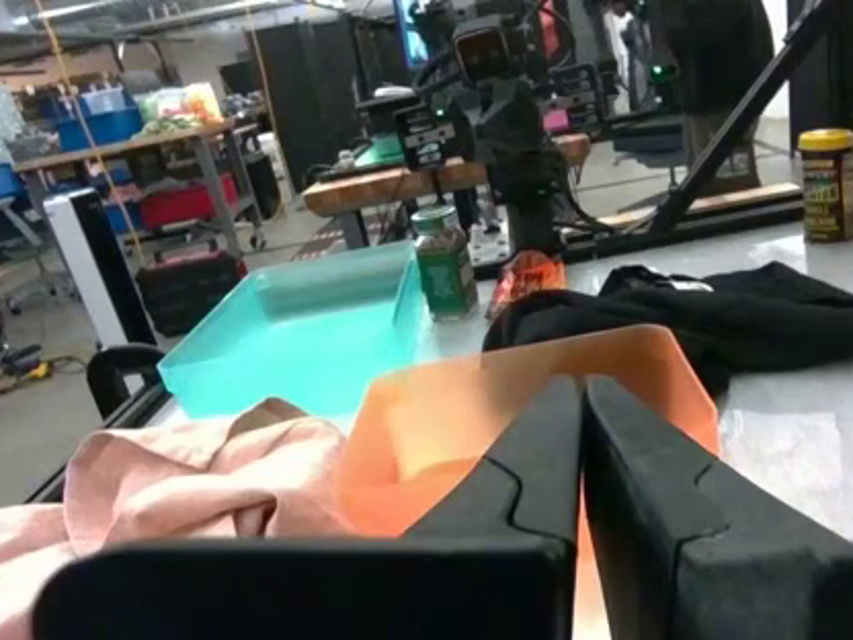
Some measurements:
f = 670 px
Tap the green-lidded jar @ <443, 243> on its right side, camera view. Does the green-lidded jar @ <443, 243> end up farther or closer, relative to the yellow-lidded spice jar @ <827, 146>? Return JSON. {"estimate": "farther"}
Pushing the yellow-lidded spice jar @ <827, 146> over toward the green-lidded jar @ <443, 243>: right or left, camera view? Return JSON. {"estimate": "left"}
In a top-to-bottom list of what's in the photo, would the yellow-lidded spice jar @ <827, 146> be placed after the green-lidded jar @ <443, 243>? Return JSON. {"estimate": "no"}
